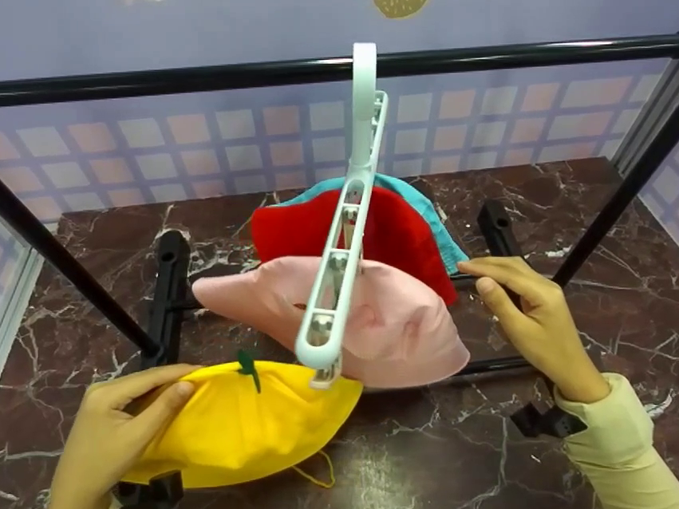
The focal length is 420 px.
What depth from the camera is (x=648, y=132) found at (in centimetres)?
79.9

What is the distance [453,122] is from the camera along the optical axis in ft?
2.546

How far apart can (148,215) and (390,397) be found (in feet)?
1.832

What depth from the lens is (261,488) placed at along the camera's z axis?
50.3 cm

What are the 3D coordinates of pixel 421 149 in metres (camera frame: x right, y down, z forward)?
(0.160, -0.203, 0.813)

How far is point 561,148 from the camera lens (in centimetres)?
85.7

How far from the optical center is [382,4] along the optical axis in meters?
0.609

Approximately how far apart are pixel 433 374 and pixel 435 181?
46.9 centimetres

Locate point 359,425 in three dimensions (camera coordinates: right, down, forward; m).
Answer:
(0.027, 0.227, 0.549)

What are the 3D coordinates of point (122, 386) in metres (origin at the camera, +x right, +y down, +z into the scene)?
(-0.173, 0.106, 0.337)

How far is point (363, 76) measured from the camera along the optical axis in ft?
0.928

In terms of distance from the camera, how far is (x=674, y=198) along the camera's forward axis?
78.7cm

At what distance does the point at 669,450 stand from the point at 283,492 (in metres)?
0.492

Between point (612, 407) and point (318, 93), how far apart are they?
601 mm

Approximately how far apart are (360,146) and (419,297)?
0.143 m

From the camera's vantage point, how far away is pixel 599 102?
2.565ft

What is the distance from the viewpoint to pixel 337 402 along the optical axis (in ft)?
1.504
